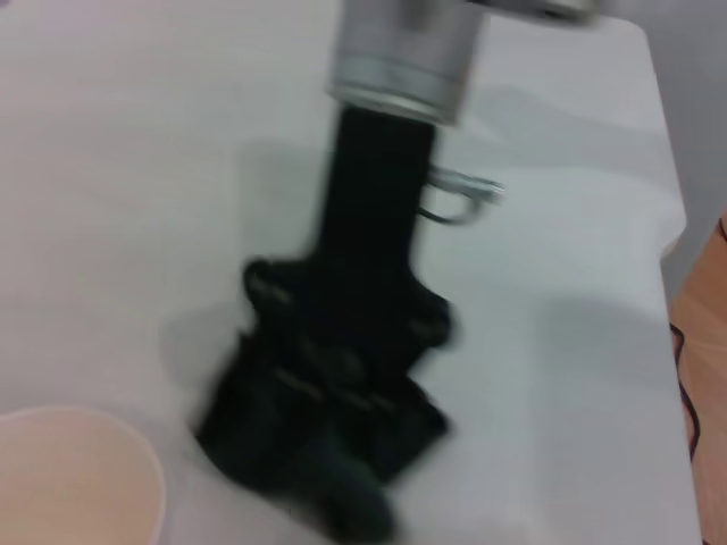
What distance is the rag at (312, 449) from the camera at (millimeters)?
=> 275 millimeters from the camera.
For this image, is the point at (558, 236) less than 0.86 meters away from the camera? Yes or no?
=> Yes.
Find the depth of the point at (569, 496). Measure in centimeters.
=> The point at (569, 496) sits about 32.2 centimeters away.
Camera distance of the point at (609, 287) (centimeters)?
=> I'd say 43.8 centimeters.
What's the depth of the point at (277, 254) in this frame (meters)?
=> Close to 0.421 meters.
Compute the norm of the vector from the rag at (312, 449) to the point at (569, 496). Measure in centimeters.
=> Just about 12.9 centimeters.
